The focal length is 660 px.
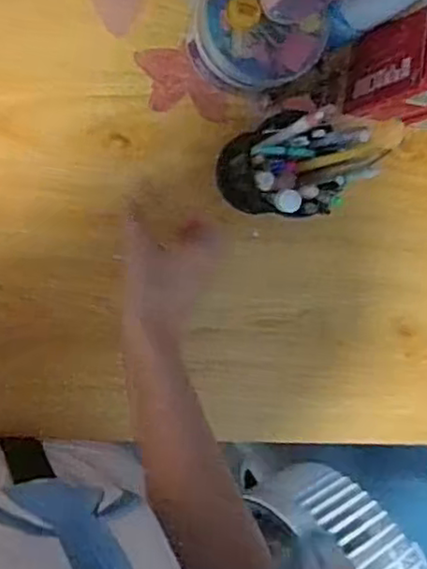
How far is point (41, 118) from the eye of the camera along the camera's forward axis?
60.4 centimetres

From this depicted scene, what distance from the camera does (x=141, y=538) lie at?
0.322 m

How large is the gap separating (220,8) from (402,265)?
1.188 ft

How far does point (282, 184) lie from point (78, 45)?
245 mm

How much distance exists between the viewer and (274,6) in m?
0.548

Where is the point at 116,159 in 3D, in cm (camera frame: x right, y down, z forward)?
(-9.5, -12.2, 63.0)

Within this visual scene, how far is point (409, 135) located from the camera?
72.9cm

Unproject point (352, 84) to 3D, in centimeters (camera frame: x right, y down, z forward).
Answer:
(14.2, -20.6, 67.9)

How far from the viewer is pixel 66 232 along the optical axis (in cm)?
63.1

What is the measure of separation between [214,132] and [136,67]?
0.102 m

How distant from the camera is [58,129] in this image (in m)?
0.609

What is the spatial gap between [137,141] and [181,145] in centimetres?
4.5

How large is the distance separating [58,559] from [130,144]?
0.424 meters

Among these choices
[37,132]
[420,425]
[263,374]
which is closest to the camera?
[37,132]

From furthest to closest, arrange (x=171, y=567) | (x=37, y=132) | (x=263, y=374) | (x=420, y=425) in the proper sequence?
(x=420, y=425)
(x=263, y=374)
(x=37, y=132)
(x=171, y=567)

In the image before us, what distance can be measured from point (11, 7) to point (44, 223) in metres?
0.211

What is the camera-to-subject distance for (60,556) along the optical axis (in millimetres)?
299

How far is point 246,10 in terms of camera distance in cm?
58.2

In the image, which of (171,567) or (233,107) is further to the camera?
(233,107)

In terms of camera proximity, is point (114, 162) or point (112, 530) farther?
point (114, 162)

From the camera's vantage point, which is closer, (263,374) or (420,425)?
(263,374)

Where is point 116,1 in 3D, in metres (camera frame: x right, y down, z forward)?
(-0.096, -0.282, 0.626)

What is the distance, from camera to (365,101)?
2.140 ft
